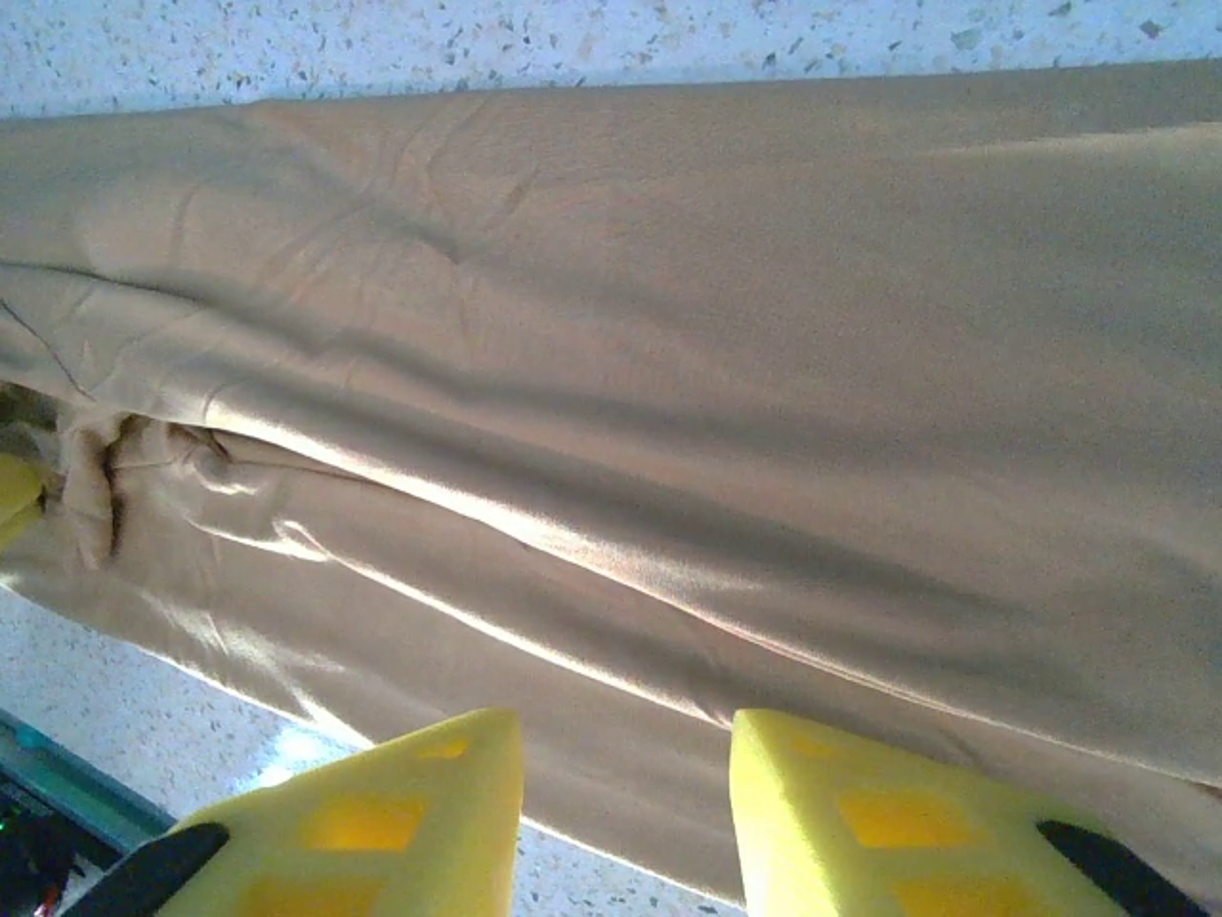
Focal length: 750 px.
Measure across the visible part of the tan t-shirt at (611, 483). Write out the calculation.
Actual size ≈ 20.8 cm
Endpoints: (611, 90), (611, 853)
Size in the image = 853 − 90 = 763 px
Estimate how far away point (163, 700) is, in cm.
32.9
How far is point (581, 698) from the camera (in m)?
0.21
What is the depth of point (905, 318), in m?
0.15
